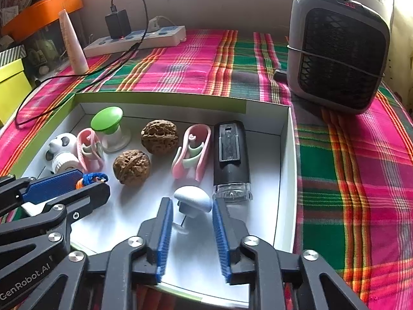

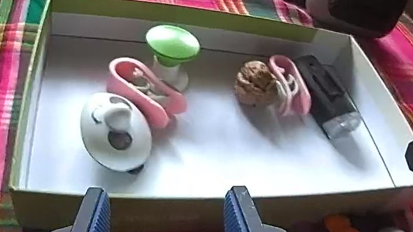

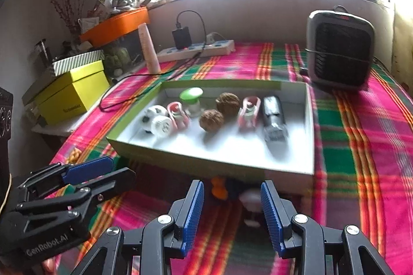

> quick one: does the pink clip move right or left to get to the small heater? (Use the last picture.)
right
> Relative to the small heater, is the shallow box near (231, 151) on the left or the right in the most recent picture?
left
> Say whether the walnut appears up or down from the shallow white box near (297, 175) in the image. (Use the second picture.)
up
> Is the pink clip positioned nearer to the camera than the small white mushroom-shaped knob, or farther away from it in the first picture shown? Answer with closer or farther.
farther
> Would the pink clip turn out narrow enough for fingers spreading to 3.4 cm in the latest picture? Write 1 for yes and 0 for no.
1
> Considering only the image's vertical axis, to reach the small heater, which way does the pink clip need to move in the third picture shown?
up
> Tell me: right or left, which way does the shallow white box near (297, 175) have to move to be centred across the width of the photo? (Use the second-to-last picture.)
left
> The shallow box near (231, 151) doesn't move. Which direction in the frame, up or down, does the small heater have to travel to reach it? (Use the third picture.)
down
